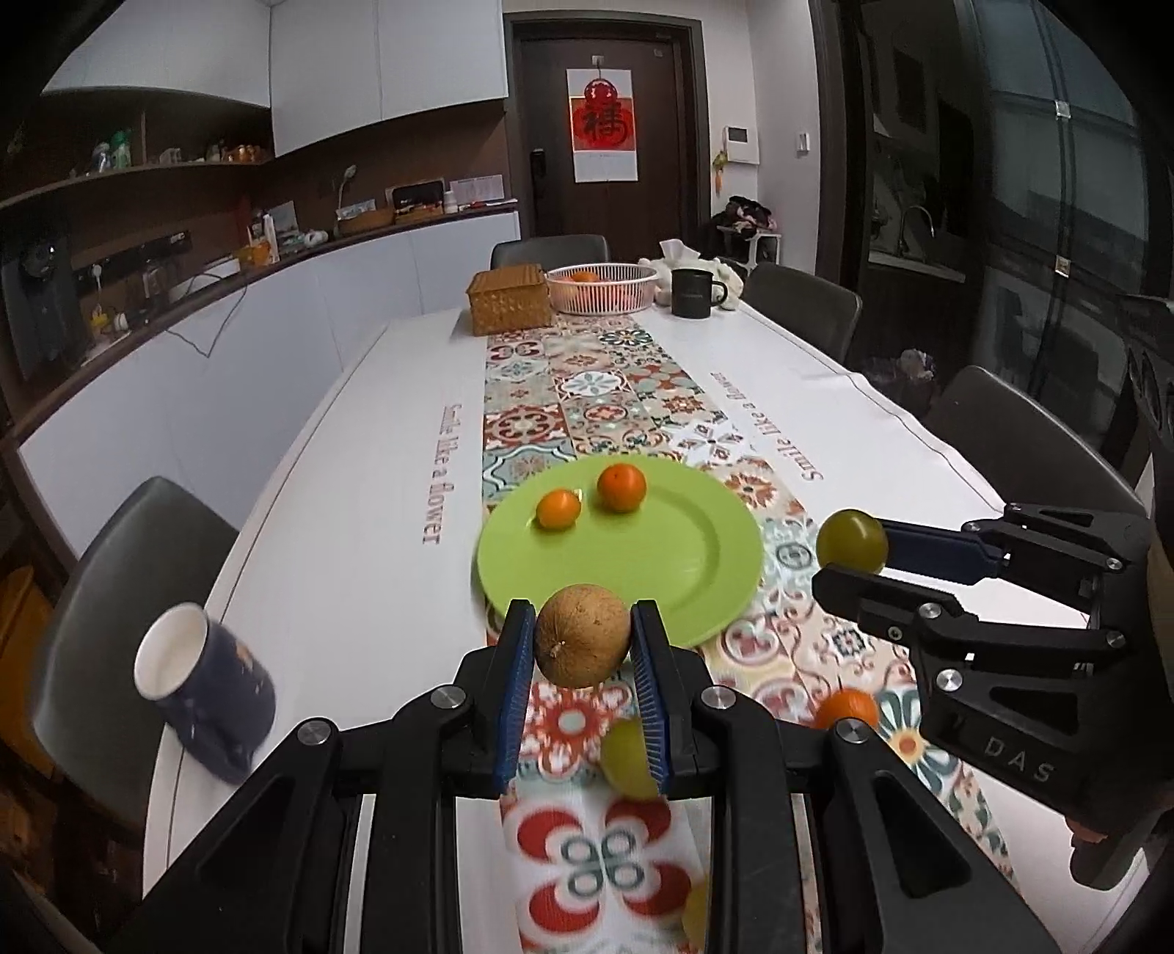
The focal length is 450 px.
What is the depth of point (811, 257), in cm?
159.9
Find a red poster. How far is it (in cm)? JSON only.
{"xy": [604, 125], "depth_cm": 169.7}
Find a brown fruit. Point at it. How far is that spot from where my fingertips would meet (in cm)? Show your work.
Where the fingertips would meet: pixel (581, 616), depth ≈ 13.1 cm
Brown fruit: pixel (584, 635), depth ≈ 10.7 cm
Ahead = object depth - fingertip depth = 10.7 - 13.1 = -2.4 cm
Right of the fingertips ≈ 0.1 cm
Down from the fingertips ≈ -0.1 cm
Total distance = √(ahead² + right² + down²) = √((-2.4)² + 0.1² + (-0.1)²) = 2.4 cm
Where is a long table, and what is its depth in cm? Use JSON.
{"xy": [353, 456], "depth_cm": 50.9}
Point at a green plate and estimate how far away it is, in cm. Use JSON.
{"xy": [683, 580], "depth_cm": 32.3}
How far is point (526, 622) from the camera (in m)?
0.111
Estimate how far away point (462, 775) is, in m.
0.064
